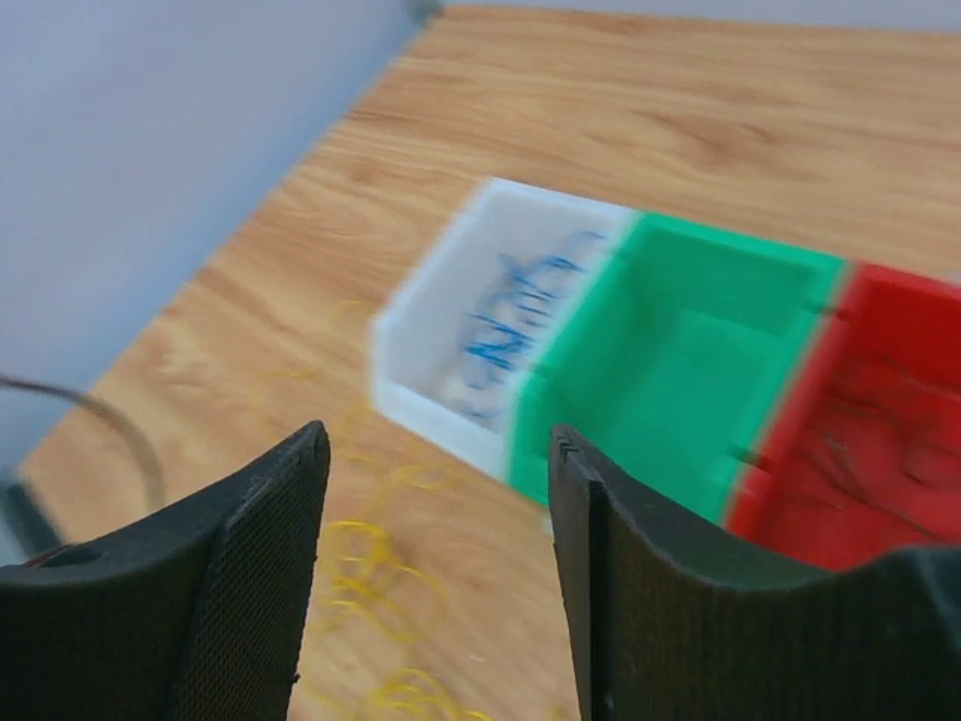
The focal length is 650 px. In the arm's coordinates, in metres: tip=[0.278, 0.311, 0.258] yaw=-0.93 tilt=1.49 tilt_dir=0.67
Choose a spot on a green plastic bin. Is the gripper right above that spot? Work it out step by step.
Green plastic bin: pixel (664, 374)
Going straight down, the gripper lands at: (619, 649)
Gap right in the image ≈ 0.050 m
Gap up in the image ≈ 0.161 m
Image right, in the arm's axes = (cos(yaw), sin(yaw)) = (cos(-0.93), sin(-0.93)) = (0.598, -0.802)
Image up, in the arm's axes = (-sin(yaw), cos(yaw)) = (0.802, 0.598)
Move = gap right × image right + gap up × image up = 0.050 × (0.598, -0.802) + 0.161 × (0.802, 0.598) = (0.159, 0.056) m
New position = tip + move = (0.278, 0.311) + (0.159, 0.056) = (0.437, 0.367) m
Distance to move = √(0.159² + 0.056²) = 0.169 m
Lined up (within 0.02 m)? 0.169 ≥ 0.02, so no
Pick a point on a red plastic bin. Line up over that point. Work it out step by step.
Red plastic bin: pixel (937, 436)
Going straight down, the gripper lands at: (619, 649)
Gap right in the image ≈ 0.180 m
Gap up in the image ≈ 0.091 m
Image right, in the arm's axes = (cos(yaw), sin(yaw)) = (cos(-0.93), sin(-0.93)) = (0.598, -0.802)
Image up, in the arm's axes = (-sin(yaw), cos(yaw)) = (0.802, 0.598)
Move = gap right × image right + gap up × image up = 0.180 × (0.598, -0.802) + 0.091 × (0.802, 0.598) = (0.181, -0.090) m
New position = tip + move = (0.278, 0.311) + (0.181, -0.090) = (0.459, 0.221) m
Distance to move = √(0.181² + (-0.090)²) = 0.202 m
Lined up before moving (within 0.02 m)? 0.202 ≥ 0.02, so no
